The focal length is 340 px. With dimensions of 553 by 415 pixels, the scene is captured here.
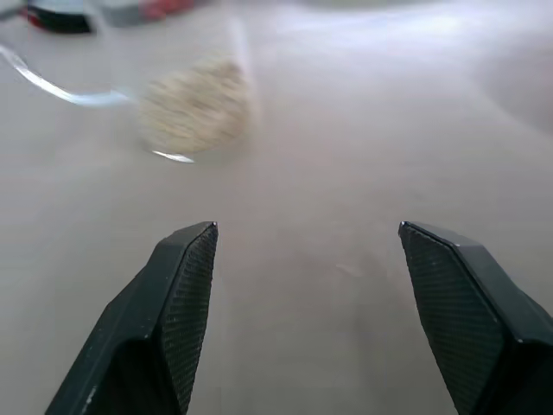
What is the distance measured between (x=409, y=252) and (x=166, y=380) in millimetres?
69

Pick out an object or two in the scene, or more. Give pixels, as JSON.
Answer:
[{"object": "oatmeal", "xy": [196, 105]}]

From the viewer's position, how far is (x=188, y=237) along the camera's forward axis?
3.21 inches

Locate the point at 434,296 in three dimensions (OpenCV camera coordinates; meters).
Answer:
(0.036, 0.021, 0.080)

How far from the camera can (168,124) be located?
169 mm

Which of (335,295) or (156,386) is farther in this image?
(335,295)

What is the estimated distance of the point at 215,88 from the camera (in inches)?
6.61

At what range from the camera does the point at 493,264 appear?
0.069 m

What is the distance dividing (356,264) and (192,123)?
10.9 centimetres

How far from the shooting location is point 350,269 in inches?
4.35

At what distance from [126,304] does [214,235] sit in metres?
0.036

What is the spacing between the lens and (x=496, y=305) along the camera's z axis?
6.0 centimetres

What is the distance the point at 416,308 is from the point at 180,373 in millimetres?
66

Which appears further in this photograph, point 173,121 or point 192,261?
point 173,121

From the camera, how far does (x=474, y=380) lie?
6.4 centimetres

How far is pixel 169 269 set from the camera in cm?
6.8

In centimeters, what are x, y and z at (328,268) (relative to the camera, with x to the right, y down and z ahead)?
(1.6, 1.9, 11.1)
